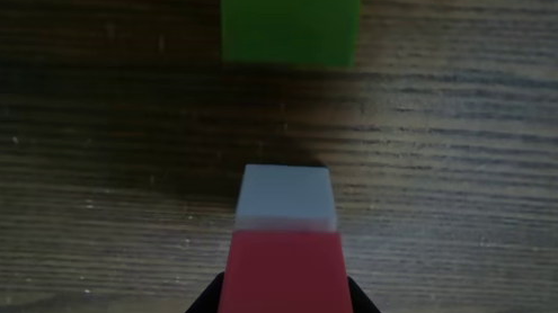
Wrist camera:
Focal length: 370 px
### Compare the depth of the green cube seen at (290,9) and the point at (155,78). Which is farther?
point at (155,78)

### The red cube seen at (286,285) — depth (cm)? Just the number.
7.7

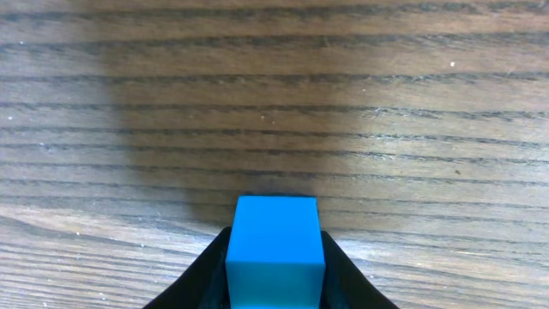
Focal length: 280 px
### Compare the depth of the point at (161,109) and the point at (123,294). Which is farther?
point at (123,294)

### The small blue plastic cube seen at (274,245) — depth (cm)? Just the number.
7.5

